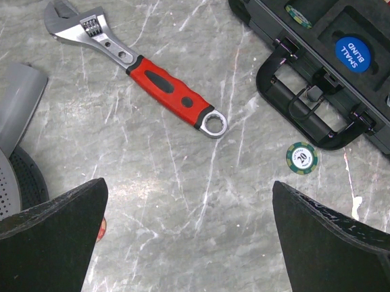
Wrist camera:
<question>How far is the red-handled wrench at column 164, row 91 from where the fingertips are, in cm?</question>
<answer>approx 21.0 cm</answer>
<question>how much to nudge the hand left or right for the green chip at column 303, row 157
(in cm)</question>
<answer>It comes to 13.1 cm right.</answer>
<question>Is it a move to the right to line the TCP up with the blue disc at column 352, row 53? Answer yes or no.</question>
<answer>yes</answer>
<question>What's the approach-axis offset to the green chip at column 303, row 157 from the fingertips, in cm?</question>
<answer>The green chip at column 303, row 157 is 14.2 cm ahead.</answer>
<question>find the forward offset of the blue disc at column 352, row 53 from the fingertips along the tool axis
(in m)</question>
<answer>0.236 m.</answer>
